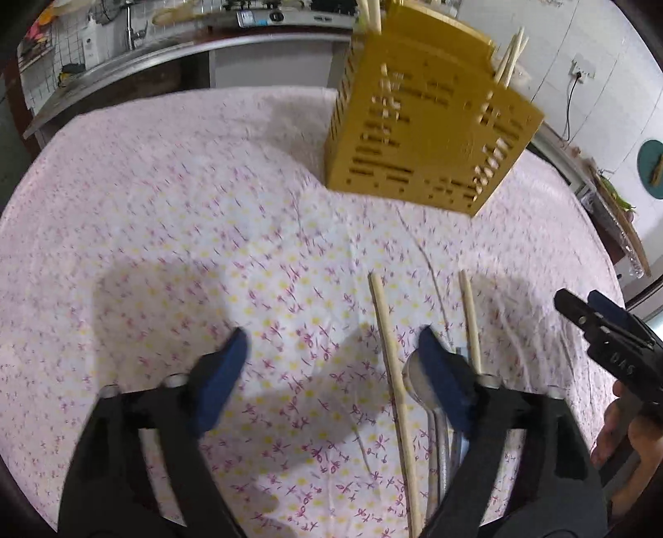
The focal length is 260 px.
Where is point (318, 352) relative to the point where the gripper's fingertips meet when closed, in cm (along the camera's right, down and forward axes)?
(-0.6, 1.4, 0.5)

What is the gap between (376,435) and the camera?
116 millimetres

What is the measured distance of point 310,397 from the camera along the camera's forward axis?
0.401 feet

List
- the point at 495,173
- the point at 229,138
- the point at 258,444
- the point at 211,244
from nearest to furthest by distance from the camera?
the point at 258,444, the point at 211,244, the point at 495,173, the point at 229,138

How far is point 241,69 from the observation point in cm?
65.9

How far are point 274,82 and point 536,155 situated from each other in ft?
3.662

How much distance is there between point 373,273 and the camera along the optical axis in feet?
0.546

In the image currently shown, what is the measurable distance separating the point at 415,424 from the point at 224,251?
15.8cm

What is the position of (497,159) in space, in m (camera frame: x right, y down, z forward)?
(0.138, -0.086, 0.167)

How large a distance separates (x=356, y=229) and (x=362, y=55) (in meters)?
0.120

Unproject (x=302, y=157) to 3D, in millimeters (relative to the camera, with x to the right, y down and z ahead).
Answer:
(-25, -94, 213)

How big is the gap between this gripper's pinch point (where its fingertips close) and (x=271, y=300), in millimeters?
40

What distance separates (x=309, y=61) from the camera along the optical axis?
805 mm

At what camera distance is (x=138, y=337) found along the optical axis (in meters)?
0.112

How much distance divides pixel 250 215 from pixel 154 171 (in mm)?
108

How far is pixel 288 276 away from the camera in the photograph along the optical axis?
0.156 m

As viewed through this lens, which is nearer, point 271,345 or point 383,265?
point 271,345

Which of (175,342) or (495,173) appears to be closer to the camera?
(175,342)

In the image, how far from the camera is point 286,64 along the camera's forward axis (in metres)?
0.760

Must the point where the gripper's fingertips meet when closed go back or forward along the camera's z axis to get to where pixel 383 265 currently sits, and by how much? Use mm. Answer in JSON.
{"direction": "forward", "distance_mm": 42}

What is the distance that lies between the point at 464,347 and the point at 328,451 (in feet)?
0.364

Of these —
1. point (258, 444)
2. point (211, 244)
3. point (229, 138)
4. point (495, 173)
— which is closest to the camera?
point (258, 444)

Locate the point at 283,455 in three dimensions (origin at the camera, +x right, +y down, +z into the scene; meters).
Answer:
(-0.024, 0.099, 0.103)

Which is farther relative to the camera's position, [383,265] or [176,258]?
[383,265]

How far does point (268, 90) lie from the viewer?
0.922 feet

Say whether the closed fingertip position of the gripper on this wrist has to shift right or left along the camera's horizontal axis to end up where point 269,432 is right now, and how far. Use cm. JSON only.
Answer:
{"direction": "left", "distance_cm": 3.1}

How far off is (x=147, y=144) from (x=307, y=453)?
29.6 centimetres
